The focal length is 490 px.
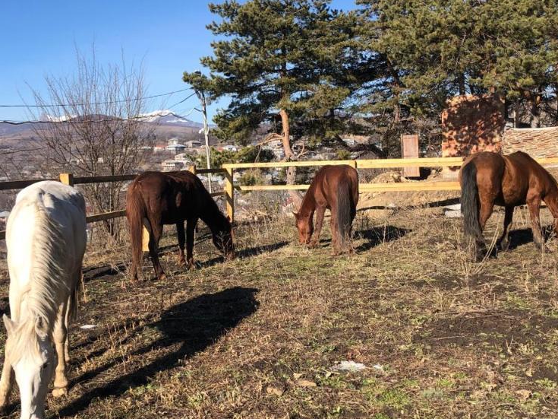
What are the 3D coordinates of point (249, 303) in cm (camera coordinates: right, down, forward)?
(-33, 102, 534)

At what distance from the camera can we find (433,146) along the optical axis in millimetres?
23272

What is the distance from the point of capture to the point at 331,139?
21.3 metres

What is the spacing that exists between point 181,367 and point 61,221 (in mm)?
1442

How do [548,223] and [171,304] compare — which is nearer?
[171,304]

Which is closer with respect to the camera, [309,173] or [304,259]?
[304,259]

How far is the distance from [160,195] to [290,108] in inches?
543

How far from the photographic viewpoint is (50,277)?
10.3 feet

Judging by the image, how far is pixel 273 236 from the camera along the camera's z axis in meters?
9.41

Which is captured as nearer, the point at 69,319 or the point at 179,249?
the point at 69,319

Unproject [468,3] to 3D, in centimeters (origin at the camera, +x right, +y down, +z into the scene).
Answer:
(671, -735, 1791)

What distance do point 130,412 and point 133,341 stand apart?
49.6 inches

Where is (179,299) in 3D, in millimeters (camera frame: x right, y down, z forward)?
(-1148, 1024, 5564)

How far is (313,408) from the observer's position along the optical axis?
3098 mm

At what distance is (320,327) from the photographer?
14.9 ft

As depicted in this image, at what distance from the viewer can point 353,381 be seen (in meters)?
3.47

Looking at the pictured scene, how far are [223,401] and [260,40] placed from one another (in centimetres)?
1905

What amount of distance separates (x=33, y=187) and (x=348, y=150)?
1914cm

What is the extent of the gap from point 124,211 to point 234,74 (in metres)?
13.4

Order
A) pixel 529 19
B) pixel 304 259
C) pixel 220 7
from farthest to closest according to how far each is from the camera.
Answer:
pixel 220 7 → pixel 529 19 → pixel 304 259

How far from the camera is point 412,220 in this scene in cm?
1056

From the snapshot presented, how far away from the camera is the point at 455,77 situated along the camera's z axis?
19360 mm

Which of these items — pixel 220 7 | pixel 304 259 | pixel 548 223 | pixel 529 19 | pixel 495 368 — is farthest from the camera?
pixel 220 7
